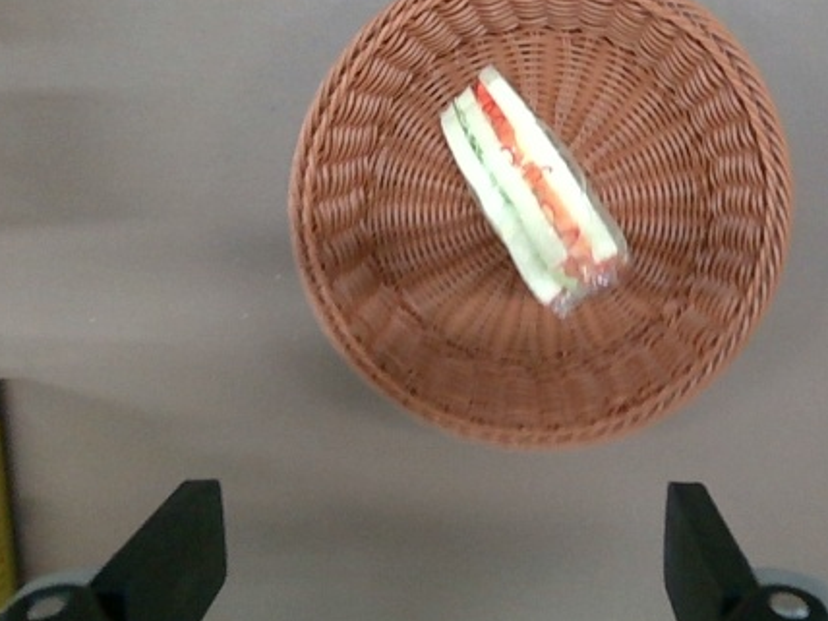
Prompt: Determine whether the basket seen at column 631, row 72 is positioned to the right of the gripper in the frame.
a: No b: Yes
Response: b

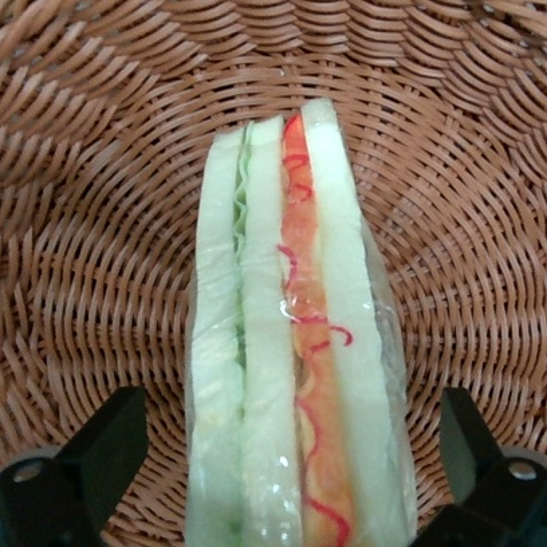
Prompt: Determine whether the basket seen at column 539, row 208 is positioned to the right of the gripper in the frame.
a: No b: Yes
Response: b

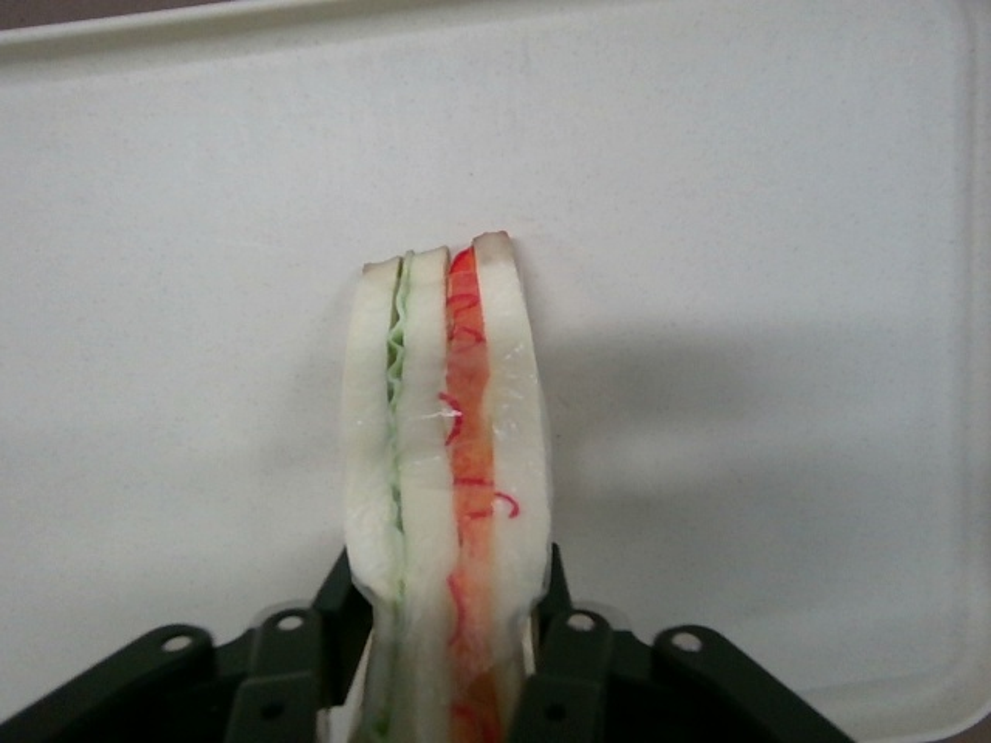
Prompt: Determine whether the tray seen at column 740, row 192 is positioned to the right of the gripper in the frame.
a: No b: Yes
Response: b

